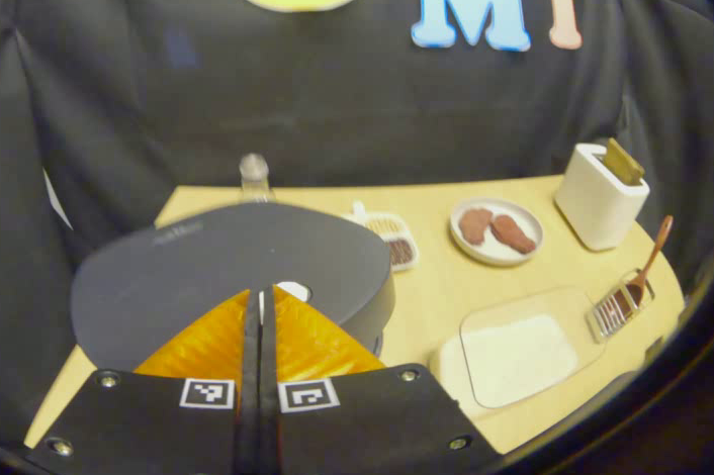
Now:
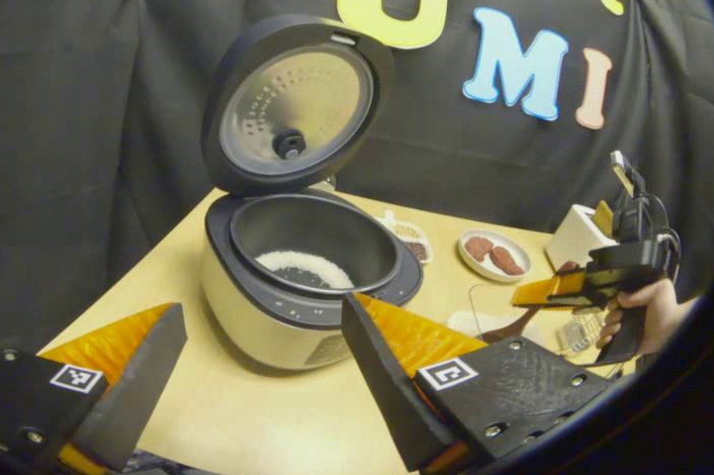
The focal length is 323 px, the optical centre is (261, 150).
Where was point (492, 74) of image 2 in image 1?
[442, 12]
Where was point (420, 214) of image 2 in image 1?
[397, 195]
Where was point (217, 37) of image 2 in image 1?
[110, 55]
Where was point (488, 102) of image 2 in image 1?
[447, 45]
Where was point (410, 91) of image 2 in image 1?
[349, 55]
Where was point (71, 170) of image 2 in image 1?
[12, 240]
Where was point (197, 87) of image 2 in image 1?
[108, 114]
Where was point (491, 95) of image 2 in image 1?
[447, 36]
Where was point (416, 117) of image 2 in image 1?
[364, 86]
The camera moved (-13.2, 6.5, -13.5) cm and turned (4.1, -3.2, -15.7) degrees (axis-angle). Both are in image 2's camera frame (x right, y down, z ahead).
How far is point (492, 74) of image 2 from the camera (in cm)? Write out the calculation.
Match in image 1: (442, 12)
Lens distortion: too large to triangulate
Depth by eye ≈ 76.8 cm
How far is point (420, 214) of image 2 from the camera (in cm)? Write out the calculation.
Match in image 1: (397, 195)
Lens distortion: too large to triangulate
Depth by eye ≈ 85.0 cm
